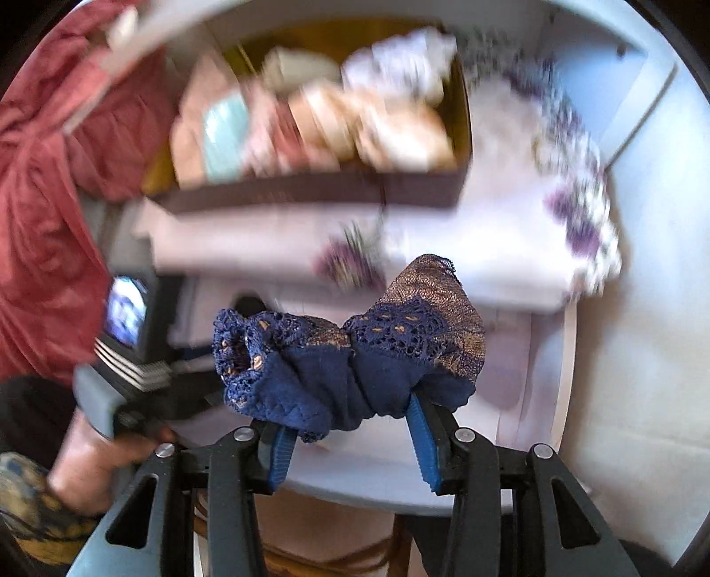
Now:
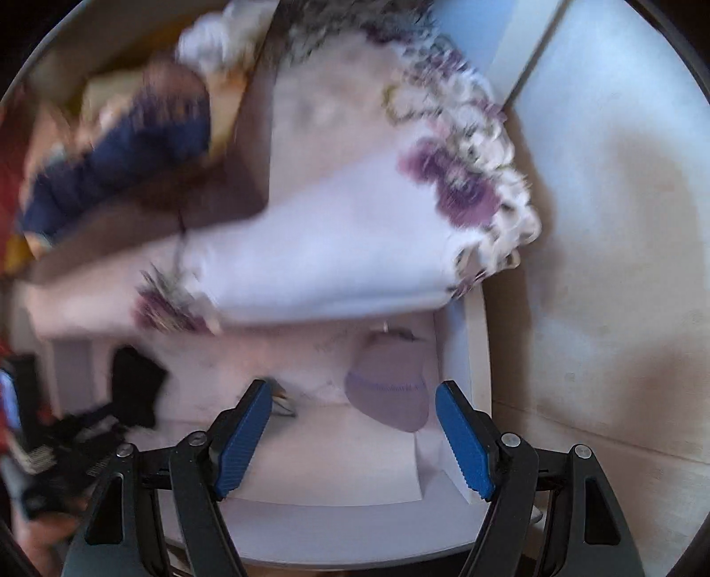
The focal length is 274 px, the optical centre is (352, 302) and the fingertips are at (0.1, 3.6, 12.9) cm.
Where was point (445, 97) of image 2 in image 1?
[570, 156]
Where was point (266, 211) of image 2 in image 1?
[454, 209]
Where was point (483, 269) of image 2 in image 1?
[584, 290]
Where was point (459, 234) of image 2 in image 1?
[576, 261]
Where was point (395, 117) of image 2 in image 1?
[540, 166]
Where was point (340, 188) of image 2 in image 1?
[507, 209]
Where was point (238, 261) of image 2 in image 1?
[429, 239]
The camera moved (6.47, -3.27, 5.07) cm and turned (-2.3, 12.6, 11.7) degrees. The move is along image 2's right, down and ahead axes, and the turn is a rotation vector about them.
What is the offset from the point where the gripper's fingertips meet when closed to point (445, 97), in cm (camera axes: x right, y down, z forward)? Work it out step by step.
Same point in image 1: (570, 156)
Lens distortion: too large to triangulate
Depth: about 14.2 cm
Right of the camera: about 6.4 cm
Down from the camera: about -14.2 cm
From the fingertips = (right, down, depth) - fingertips = (6.4, -14.2, 14.2) - (0.1, 3.6, 12.9) = (6.3, -17.8, 1.3) cm
Would closing now pinch that exact spot? no
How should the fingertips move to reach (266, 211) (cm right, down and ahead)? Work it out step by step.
Same point in image 1: (454, 209)
Lens distortion: too large to triangulate
Depth: about 13.8 cm
Right of the camera: about -4.7 cm
Down from the camera: about -4.9 cm
From the fingertips = (right, down, depth) - fingertips = (-4.7, -4.9, 13.8) - (0.1, 3.6, 12.9) = (-4.8, -8.5, 0.9) cm
Would closing now pinch that exact spot? no
